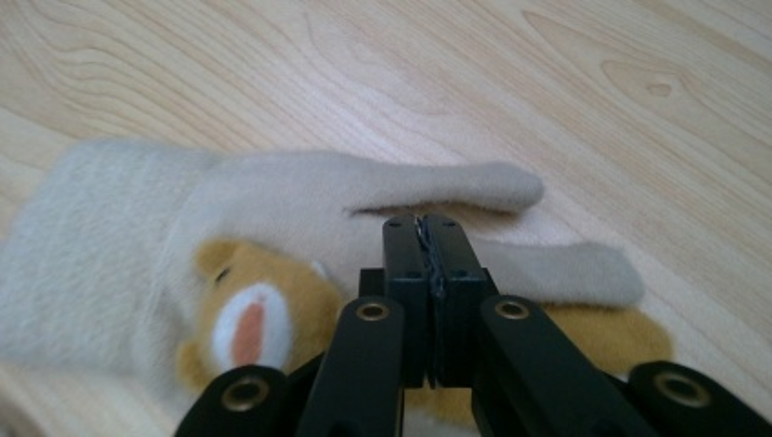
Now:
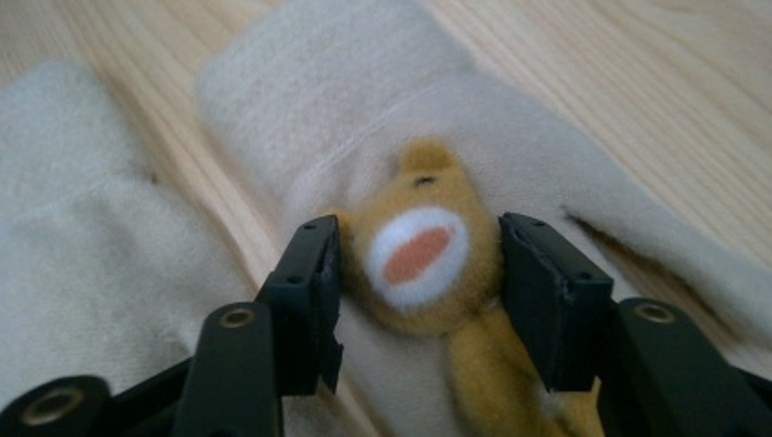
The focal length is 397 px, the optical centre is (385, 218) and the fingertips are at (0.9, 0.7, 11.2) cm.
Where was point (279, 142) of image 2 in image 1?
[95, 330]
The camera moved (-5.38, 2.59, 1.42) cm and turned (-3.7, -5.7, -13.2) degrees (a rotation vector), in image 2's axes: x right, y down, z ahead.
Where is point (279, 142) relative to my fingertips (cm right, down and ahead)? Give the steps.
Match in image 1: (95, 330)
Lens distortion: small
Without the rotation = (95, 330) rotated by (3.7, 5.7, 13.2) degrees = (141, 237)
Parallax in x = 141 - 279 = -138 px
Pixels from centre = 141 - 385 = -244 px
Depth = (focal length * move right - pixels from centre * move ahead) / parallax = (397 * (-5.38) - (-244) * 1.42) / (-138) = (-2135.86 - (-346.48)) / (-138) = -1789.38 / (-138) = 13.0 cm
Right of the camera = (x - centre x) * depth / focal length = (279 - 385) * 13.0 / 397 = -3.5 cm
Down from the camera = (y - centre y) * depth / focal length = (142 - 218) * 13.0 / 397 = -2.5 cm
Offset = (right, down, depth) - fingertips = (-3.5, -2.5, 13.0) - (0.9, 0.7, 11.2) = (-4.4, -3.2, 1.8) cm
Between the fingers? no
